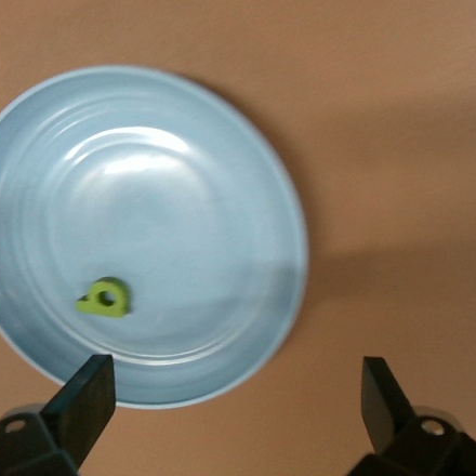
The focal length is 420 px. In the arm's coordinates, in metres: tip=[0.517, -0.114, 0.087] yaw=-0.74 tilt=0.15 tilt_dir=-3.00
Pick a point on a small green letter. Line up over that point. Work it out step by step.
Small green letter: pixel (105, 298)
Going straight down, the gripper lands at: (260, 297)
Offset right in the picture ≈ -0.099 m
Offset up in the picture ≈ -0.005 m
Picture right, in the arm's axes = (cos(yaw), sin(yaw)) = (cos(-0.74), sin(-0.74)) = (0.738, -0.674)
Picture up, in the arm's axes = (-sin(yaw), cos(yaw)) = (0.674, 0.738)
Move = offset right · picture right + offset up · picture up = -0.099 · (0.738, -0.674) + (-0.005) · (0.674, 0.738) = (-0.076, 0.063) m
Goal = tip + move = (0.517, -0.114) + (-0.076, 0.063) = (0.441, -0.051) m
Length of the move = √((-0.076)² + 0.063²) = 0.099 m
Lined up before the move (within 0.02 m)? 0.099 ≥ 0.02, so no
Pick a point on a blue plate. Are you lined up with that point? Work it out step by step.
Blue plate: pixel (132, 173)
Going straight down, the gripper lands at: (260, 297)
Offset right in the picture ≈ -0.075 m
Offset up in the picture ≈ 0.073 m
Picture right, in the arm's axes = (cos(yaw), sin(yaw)) = (cos(-0.74), sin(-0.74)) = (0.738, -0.674)
Picture up, in the arm's axes = (-sin(yaw), cos(yaw)) = (0.674, 0.738)
Move = offset right · picture right + offset up · picture up = -0.075 · (0.738, -0.674) + 0.073 · (0.674, 0.738) = (-0.006, 0.104) m
Goal = tip + move = (0.517, -0.114) + (-0.006, 0.104) = (0.511, -0.010) m
Length of the move = √((-0.006)² + 0.104²) = 0.104 m
Lined up (within 0.02 m)? 0.104 ≥ 0.02, so no
